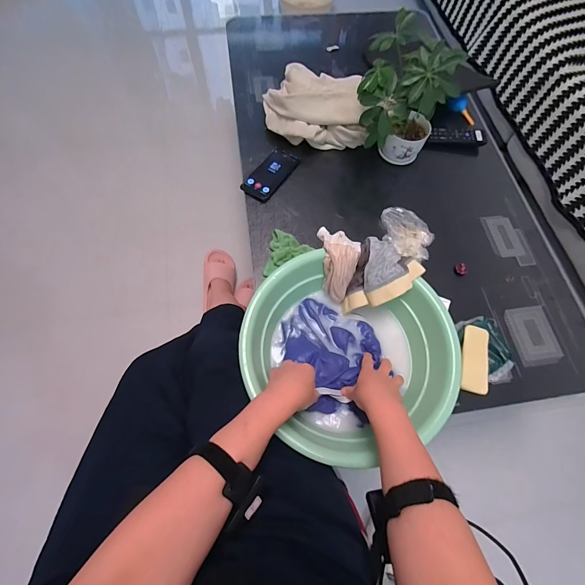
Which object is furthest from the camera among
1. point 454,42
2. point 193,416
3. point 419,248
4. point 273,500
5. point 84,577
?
point 454,42

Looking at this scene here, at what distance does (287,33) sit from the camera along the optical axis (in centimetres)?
100.4

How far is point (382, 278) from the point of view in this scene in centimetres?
54.4

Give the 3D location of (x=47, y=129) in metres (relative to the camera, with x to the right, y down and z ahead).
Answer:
(-1.316, -0.876, 1.704)

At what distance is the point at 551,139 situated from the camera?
3.653 feet

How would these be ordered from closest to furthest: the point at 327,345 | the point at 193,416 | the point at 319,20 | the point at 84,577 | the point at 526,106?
the point at 84,577 → the point at 193,416 → the point at 327,345 → the point at 319,20 → the point at 526,106

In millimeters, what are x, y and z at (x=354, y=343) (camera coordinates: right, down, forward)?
(118, 97, 603)

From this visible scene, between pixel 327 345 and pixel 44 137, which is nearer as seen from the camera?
pixel 327 345

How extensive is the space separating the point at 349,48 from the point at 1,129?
5.739 feet

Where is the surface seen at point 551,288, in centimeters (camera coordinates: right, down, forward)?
(57.4, -0.8, 70.1)

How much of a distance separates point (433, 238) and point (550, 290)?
0.278 m

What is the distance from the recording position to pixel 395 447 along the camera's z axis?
369mm

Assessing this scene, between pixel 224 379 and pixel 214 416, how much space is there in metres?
0.065

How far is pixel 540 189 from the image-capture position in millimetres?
1175

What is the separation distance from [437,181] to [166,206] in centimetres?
105.1

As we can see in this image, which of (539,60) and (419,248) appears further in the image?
(539,60)

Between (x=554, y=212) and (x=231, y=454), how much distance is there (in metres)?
1.359

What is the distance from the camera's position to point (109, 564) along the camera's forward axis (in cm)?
26.1

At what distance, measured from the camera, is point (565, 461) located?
3.935 ft

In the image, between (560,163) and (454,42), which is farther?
(454,42)

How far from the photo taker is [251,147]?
2.698 ft

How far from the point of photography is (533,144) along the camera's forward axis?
117.8 cm

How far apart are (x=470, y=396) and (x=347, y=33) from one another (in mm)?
1109
